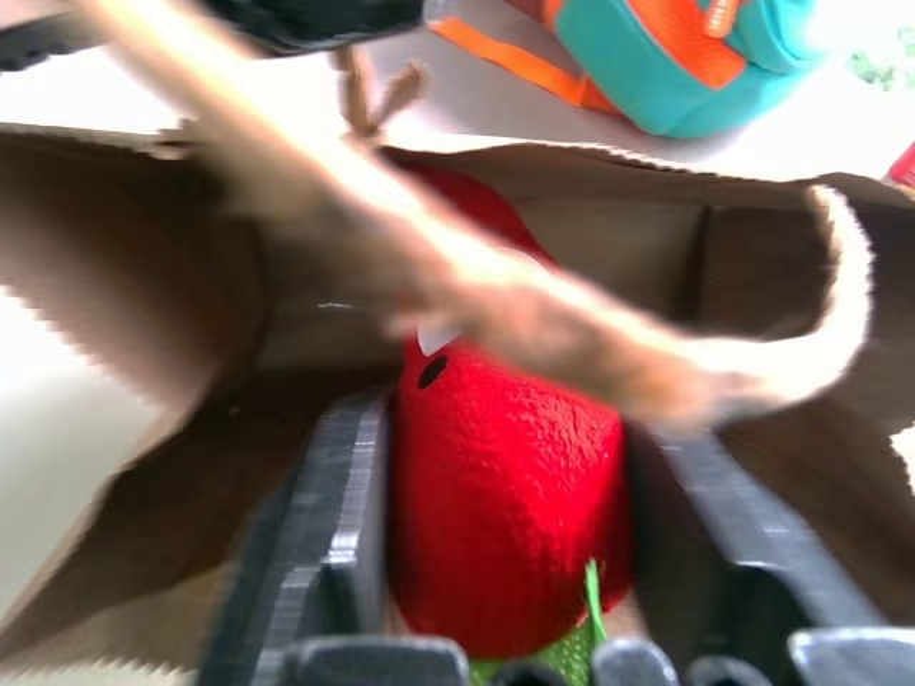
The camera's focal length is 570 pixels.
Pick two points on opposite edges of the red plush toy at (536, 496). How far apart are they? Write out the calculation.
Real size ≈ 3.1 cm
Opposite edges: (392, 492), (628, 499)
Size in the image = √((628 - 392)² + (499 - 492)²) = 236 px
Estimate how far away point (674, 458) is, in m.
0.068
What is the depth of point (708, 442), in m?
0.070
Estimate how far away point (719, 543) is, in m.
0.059
